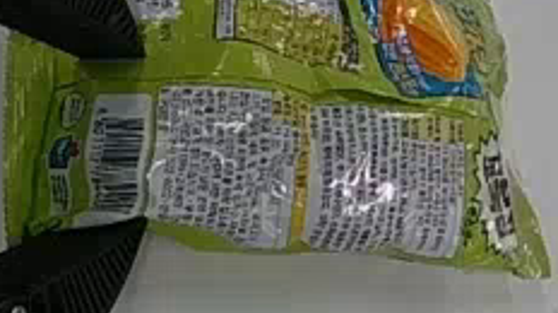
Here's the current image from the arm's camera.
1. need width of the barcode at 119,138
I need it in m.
0.015 m
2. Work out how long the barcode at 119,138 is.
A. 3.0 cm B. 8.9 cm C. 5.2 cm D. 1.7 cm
A.
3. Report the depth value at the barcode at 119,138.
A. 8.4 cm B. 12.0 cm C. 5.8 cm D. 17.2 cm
D.
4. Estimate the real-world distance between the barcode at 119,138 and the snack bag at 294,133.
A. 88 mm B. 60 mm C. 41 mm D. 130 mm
B.
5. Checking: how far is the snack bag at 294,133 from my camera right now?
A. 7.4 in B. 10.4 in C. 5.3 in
A.
